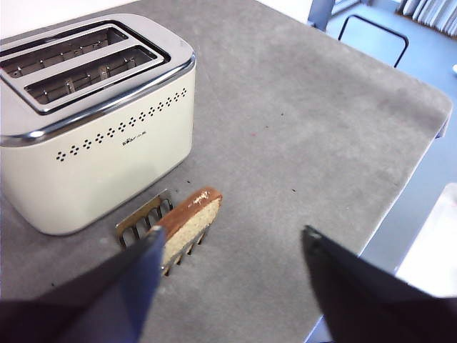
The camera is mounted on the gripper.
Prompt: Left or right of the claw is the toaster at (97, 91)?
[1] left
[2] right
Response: [1] left

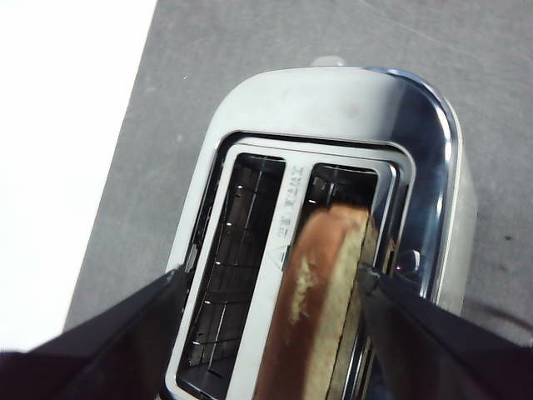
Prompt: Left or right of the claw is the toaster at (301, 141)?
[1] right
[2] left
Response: [1] right

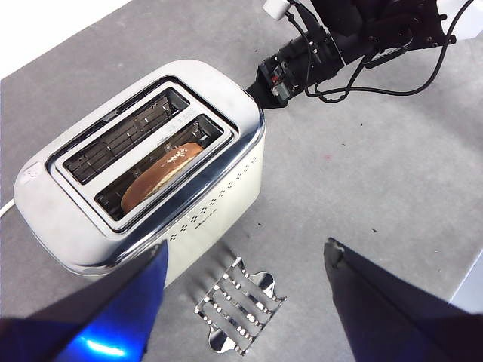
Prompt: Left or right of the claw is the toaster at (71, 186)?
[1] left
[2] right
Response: [1] left

